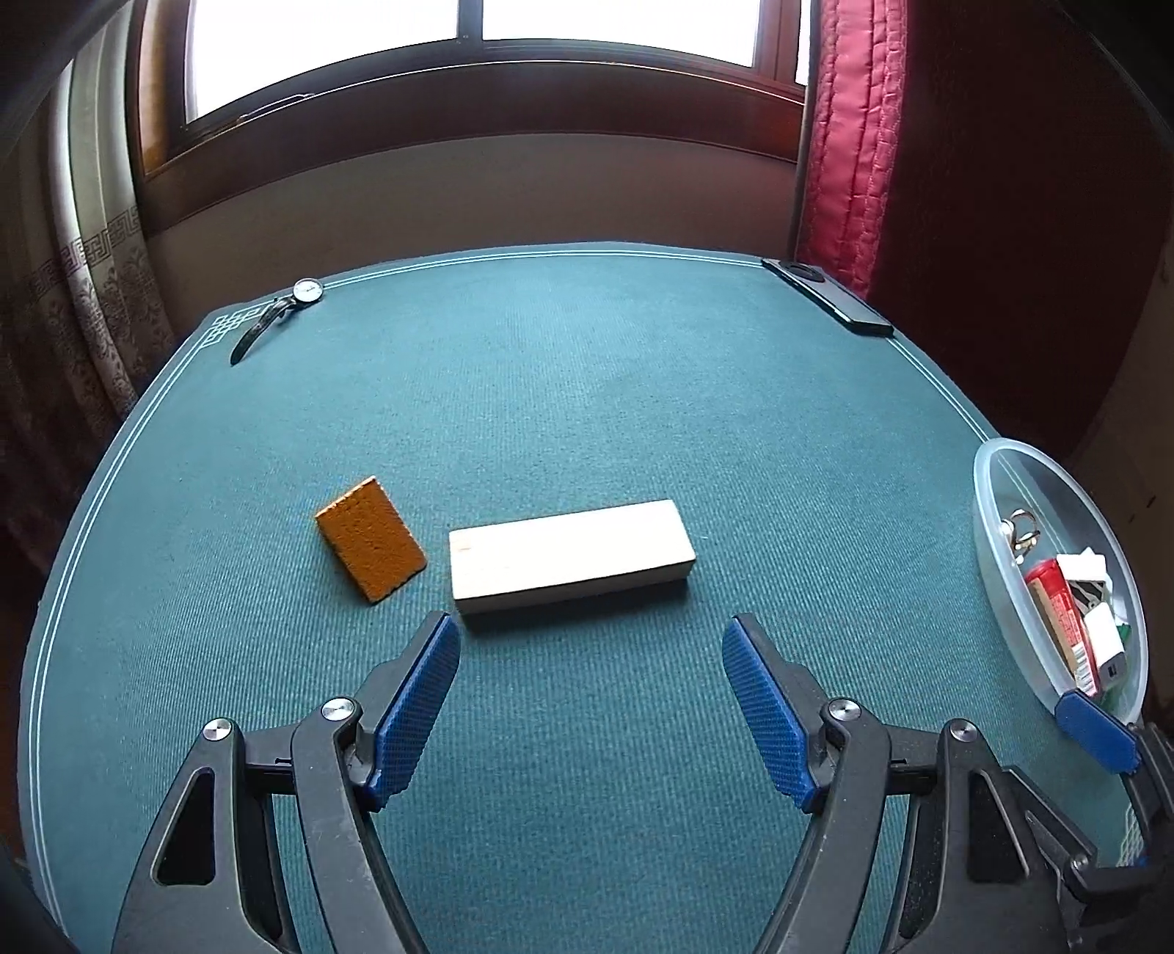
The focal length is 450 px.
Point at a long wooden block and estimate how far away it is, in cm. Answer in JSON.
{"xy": [571, 557], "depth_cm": 16.3}
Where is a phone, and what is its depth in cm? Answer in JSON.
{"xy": [829, 296], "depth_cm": 39.1}
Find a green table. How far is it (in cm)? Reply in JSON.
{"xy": [587, 410], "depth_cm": 24.0}
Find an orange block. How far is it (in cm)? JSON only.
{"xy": [370, 539], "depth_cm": 16.0}
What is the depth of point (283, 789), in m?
0.06
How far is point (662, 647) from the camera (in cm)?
15.8
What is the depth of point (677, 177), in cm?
51.5
